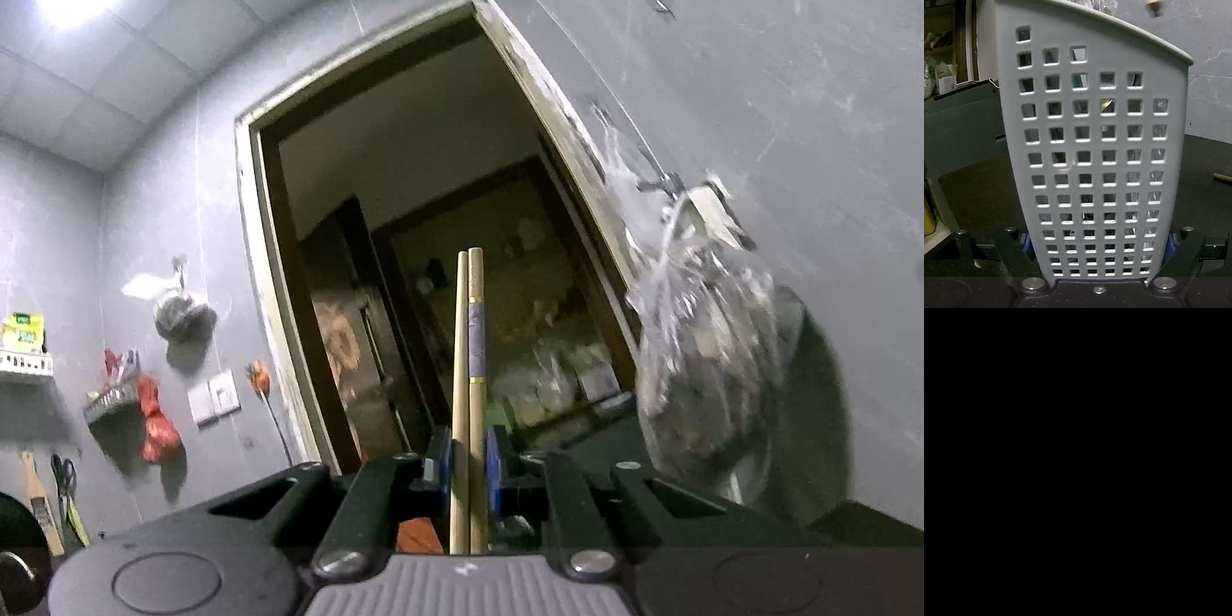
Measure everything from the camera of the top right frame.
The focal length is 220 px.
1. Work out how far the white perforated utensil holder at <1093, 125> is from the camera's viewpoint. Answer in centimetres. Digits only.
7.5
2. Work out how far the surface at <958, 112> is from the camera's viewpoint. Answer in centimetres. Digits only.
87.6
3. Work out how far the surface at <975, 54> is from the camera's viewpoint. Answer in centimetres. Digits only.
147.8
